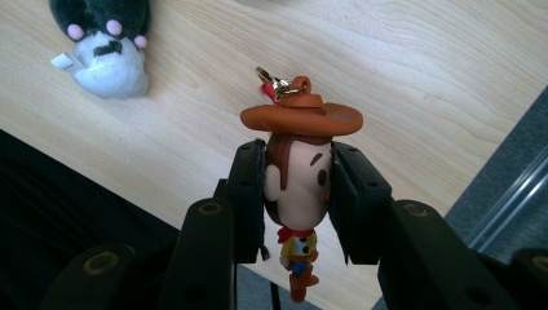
Along the camera's viewing axis, the spot at [323, 69] is 25.8 centimeters out.
Seen from the camera, the small cowboy figure keychain located at [297, 175] lies at a depth of 9.2 centimeters.
The spot at [94, 72] is at a depth of 21.0 centimeters.
Of the two, the spot at [319, 169] and the plush toy located at [106, 44], the one nearest the camera is the spot at [319, 169].
From the viewpoint of this photo, the spot at [449, 277] is 5.1 centimeters away.
